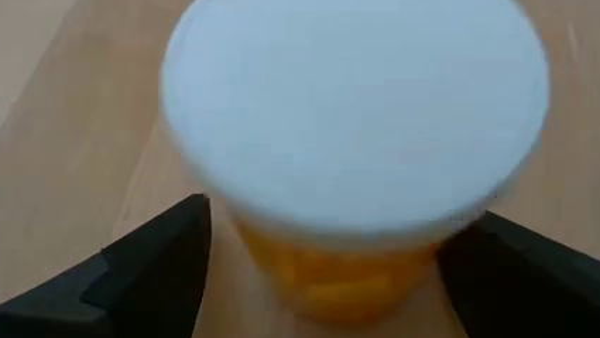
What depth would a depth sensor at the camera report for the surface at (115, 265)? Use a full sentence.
The camera sees the surface at (115, 265) at a depth of 71 millimeters.

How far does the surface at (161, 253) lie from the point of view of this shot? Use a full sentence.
The depth of the surface at (161, 253) is 77 millimeters.

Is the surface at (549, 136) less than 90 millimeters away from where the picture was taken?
no

